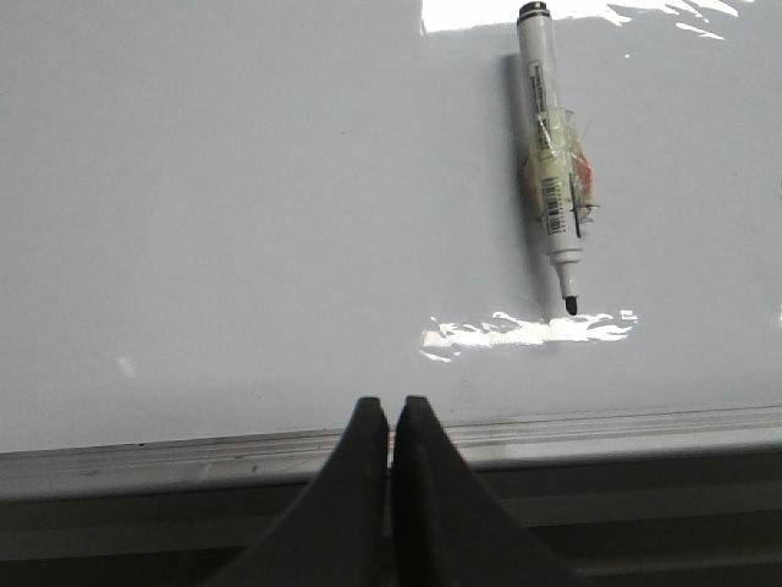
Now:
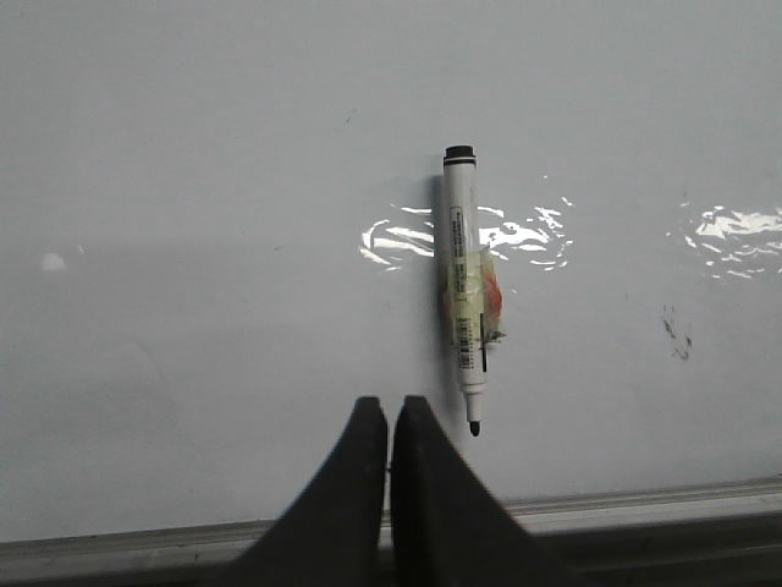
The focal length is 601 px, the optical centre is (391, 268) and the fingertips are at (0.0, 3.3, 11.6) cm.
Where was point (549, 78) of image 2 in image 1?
out of view
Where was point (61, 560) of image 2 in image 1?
[104, 470]
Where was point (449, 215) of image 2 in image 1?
[526, 75]
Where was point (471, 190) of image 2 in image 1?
[548, 42]
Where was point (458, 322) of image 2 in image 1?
[544, 183]
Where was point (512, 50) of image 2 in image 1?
out of view
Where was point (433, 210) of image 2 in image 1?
[506, 90]
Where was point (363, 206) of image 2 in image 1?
[430, 88]
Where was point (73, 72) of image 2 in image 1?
out of view
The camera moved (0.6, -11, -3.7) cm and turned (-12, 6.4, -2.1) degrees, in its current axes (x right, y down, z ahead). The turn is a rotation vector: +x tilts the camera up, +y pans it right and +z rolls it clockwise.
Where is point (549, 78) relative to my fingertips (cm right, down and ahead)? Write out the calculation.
Same point in image 1: out of view, so can't triangulate
Depth ≈ 30.3 cm
Right of the camera = (x − centre x) × depth ÷ focal length = (549 − 391) × 30.3 ÷ 601 = 8.0 cm
Down from the camera = (y − centre y) × depth ÷ focal length = (78 − 268) × 30.3 ÷ 601 = -9.6 cm
From the fingertips = (right, down, depth) − fingertips = (8.0, -9.6, 30.3) − (0.0, 3.3, 11.6) = (8.0, -12.9, 18.7) cm
Would closing now pinch that exact spot? no
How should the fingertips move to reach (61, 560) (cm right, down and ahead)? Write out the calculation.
Same point in image 1: (104, 470)
Lens distortion: small
With the camera's turn undone = (104, 470) rotated by (12, -6.4, 2.1) degrees = (27, 333)
Parallax in y = 333 − 560 = -227 px
Pixels from centre = 333 − 268 = 65 px
Depth = (focal length × move down − pixels from centre × move ahead) ÷ parallax = (601 × (-11) − 65 × (-3.7)) ÷ (-227) = (-6611 − (-240.5)) ÷ (-227) = -6370.5 ÷ (-227) = 28.1 cm
Right of the camera ≈ -15.3 cm
Down from the camera ≈ 13.5 cm
From the fingertips = (right, down, depth) − fingertips = (-15.3, 13.5, 28.1) − (0.0, 3.3, 11.6) = (-15.3, 10.2, 16.5) cm
Would closing now pinch that exact spot? no
